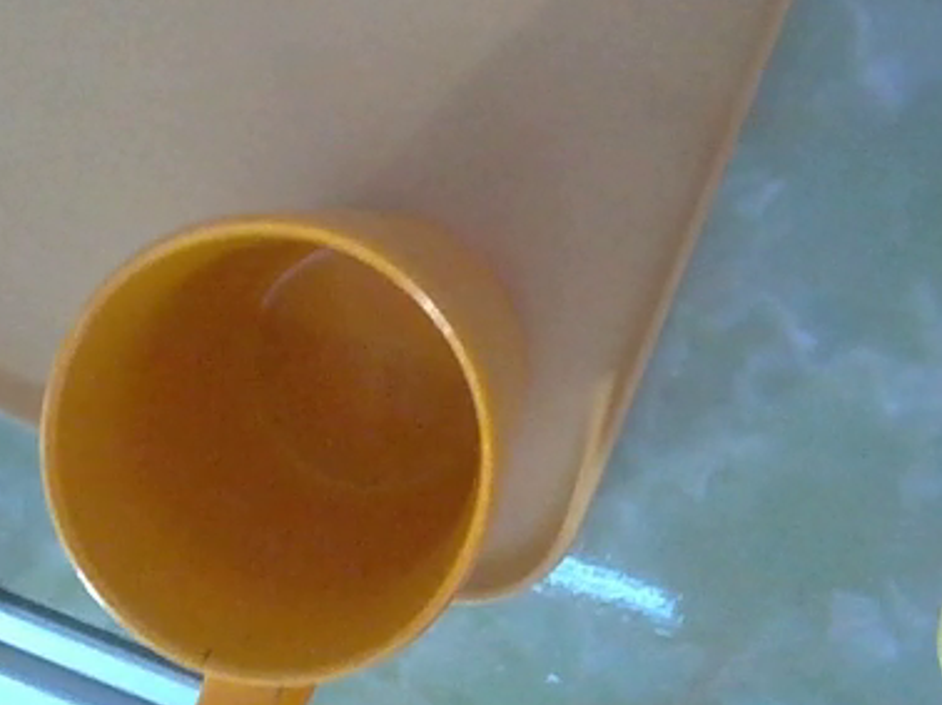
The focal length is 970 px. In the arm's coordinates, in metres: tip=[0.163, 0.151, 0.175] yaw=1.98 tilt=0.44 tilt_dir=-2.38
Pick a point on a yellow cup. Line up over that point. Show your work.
Yellow cup: at (287, 392)
Going straight down, the gripper lands at: (530, 421)
Gap right in the image ~ -0.070 m
Gap up in the image ~ -0.008 m (as if seen from straight overhead; perspective puts the point's pixel above the landing spot)
Image right, in the arm's axes = (cos(yaw), sin(yaw)) = (cos(1.98), sin(1.98)) = (-0.398, 0.917)
Image up, in the arm's axes = (-sin(yaw), cos(yaw)) = (-0.917, -0.398)
Move = gap right * image right + gap up * image up = -0.070 * (-0.398, 0.917) + (-0.008) * (-0.917, -0.398) = (0.035, -0.061) m
New position = tip + move = (0.163, 0.151) + (0.035, -0.061) = (0.198, 0.090) m
Length of the move = sqrt(0.035**2 + (-0.061)**2) = 0.070 m
Lined up to begin with (within 0.02 m)? 0.070 >= 0.02, so no
